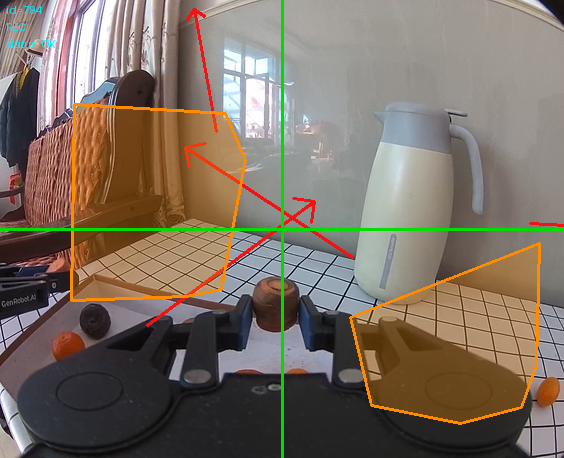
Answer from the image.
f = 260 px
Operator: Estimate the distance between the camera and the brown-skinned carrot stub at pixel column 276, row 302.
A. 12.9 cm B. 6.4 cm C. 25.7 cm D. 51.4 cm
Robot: A
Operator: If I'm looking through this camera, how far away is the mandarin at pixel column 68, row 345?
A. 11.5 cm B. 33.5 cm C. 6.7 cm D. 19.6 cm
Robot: D
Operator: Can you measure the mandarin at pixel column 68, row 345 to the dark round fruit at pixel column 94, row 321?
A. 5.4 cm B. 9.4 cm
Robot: A
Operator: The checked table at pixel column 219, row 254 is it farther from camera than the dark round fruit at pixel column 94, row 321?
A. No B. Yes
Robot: B
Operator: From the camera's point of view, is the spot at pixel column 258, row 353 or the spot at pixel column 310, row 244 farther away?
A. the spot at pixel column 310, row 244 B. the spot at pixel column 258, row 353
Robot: A
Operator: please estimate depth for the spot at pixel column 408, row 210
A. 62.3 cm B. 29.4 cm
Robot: B
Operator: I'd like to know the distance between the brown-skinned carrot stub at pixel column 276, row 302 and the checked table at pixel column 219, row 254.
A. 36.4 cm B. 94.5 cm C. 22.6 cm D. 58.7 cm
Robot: A
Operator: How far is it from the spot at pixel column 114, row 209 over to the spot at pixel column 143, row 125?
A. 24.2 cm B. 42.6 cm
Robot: A
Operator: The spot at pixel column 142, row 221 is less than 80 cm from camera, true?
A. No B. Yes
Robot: B
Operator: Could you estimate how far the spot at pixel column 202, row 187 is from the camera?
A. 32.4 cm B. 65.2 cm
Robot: B
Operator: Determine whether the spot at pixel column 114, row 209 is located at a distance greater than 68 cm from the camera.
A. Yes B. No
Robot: B
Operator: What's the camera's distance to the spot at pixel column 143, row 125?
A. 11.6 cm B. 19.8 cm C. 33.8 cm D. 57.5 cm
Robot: D
